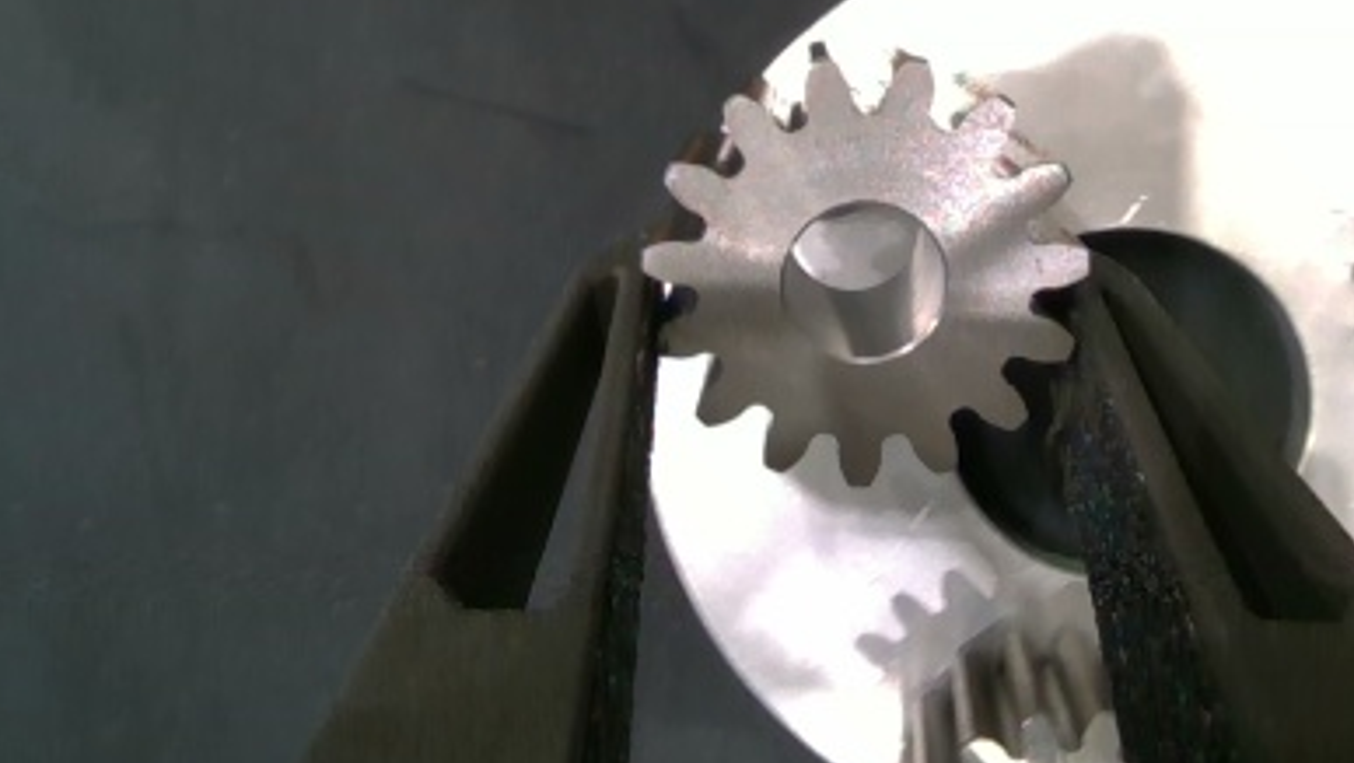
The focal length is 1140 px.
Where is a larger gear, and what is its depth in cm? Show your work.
Location: (806, 327)
Edges: (828, 433), (910, 56)
Size in the image = √((910 − 828)² + (433 − 56)²) = 386 px
Actual size ≈ 3.6 cm
Depth = focal length × actual size / size in the image = 1140 × 3.6 / 386 = 10.6 cm
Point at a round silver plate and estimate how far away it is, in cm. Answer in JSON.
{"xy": [1233, 64], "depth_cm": 15.5}
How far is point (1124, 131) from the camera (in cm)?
15.8
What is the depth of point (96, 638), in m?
0.191
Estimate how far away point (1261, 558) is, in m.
0.086
